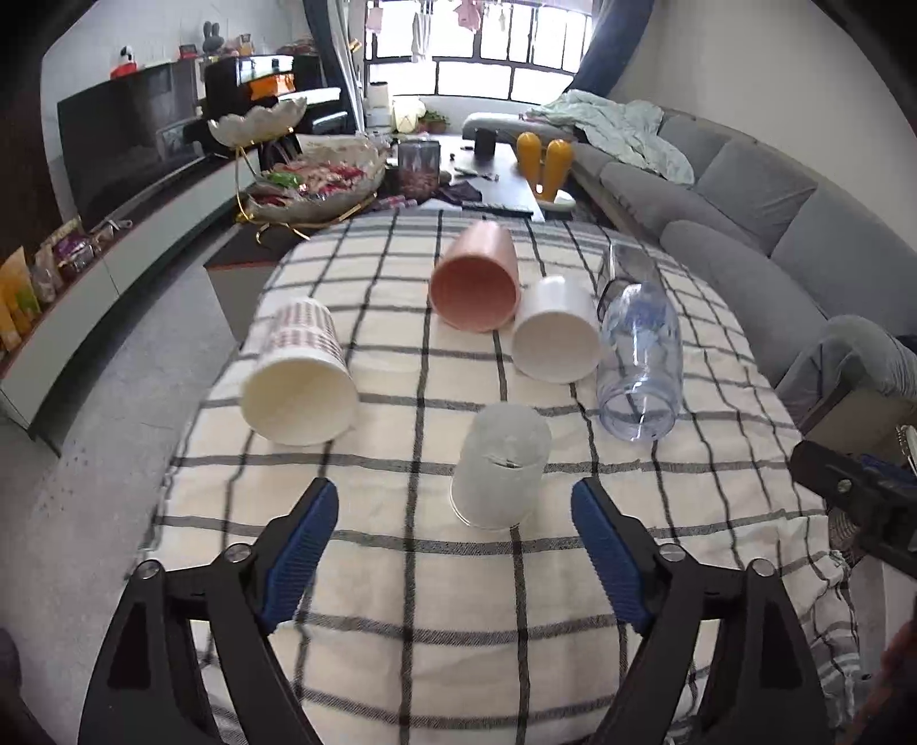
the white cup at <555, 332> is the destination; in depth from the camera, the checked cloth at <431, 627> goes farther
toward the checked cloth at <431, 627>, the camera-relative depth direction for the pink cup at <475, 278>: closer
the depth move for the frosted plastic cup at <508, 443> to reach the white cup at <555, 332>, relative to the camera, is farther
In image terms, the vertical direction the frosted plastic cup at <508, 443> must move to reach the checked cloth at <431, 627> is down.
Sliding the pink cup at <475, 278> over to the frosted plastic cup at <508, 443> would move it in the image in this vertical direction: down.
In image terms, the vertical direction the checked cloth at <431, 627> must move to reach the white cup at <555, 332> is up.
